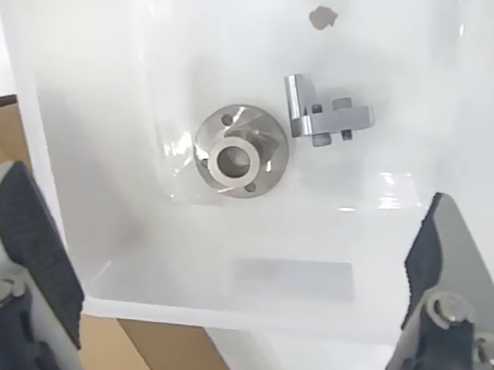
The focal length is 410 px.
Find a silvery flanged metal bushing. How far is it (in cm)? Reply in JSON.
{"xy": [242, 148], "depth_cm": 22.1}
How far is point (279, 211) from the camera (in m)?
0.246
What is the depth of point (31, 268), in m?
0.093
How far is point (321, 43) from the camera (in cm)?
20.9
